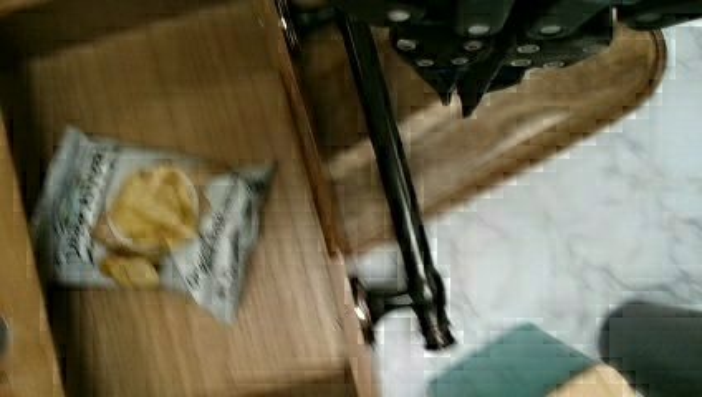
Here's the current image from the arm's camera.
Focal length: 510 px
### Depth of the surface at column 12, row 88 from the viewer?
43.0 centimetres.

### What's the spatial distance between the black bar handle @ column 388, row 181 and the chip bag @ column 149, row 224?
17.9 centimetres.

### Is the chip bag @ column 149, row 224 less than 80 centimetres out from the lens? Reply YES or NO.
YES.

### which one closer to camera, the surface at column 394, row 257 or the black bar handle @ column 388, row 181?
The black bar handle @ column 388, row 181.

### How far is the surface at column 17, row 263 from me, looking through this camera?
32.4 centimetres.

### What's the distance between the surface at column 394, row 257 and the surface at column 17, row 263?
27.8 centimetres.

### what depth is the surface at column 166, row 282 at
39.8 centimetres.

